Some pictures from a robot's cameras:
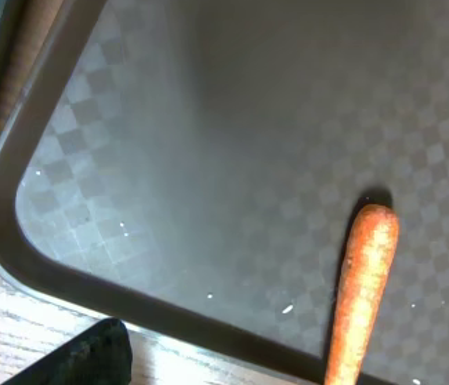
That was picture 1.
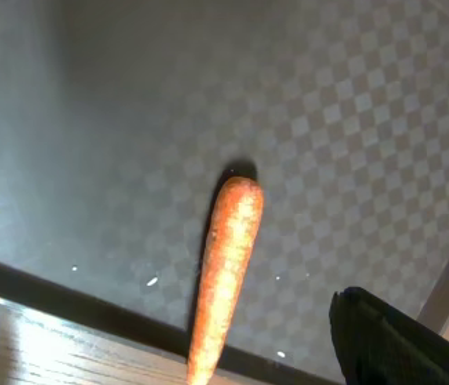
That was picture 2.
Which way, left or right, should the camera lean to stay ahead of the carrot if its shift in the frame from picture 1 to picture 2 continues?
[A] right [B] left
[B]

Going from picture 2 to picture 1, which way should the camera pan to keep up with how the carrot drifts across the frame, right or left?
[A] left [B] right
[B]

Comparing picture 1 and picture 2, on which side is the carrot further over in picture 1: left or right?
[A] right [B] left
[A]

